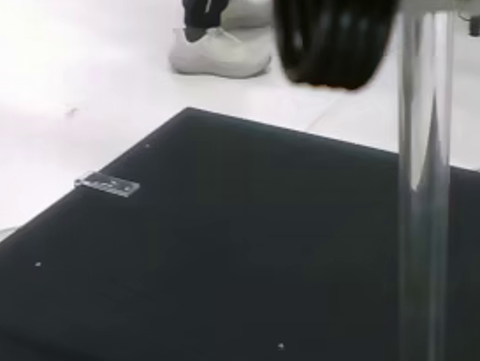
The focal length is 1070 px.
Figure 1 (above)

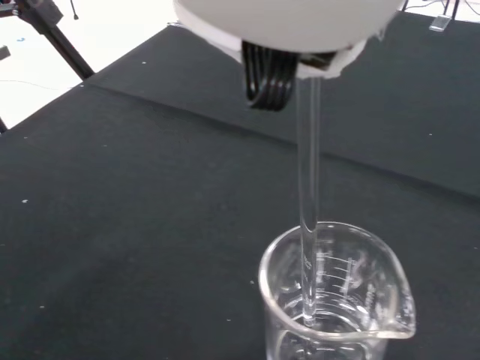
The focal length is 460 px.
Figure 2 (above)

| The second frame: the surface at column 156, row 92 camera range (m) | 0.54 |
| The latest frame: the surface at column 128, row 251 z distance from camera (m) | 0.36 |
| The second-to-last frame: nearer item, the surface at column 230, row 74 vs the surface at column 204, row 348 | surface at column 204, row 348 |
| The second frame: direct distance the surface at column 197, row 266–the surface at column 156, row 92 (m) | 0.26 |
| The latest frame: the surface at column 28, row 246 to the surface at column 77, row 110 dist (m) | 0.20 |
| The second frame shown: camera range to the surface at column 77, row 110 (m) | 0.52 |
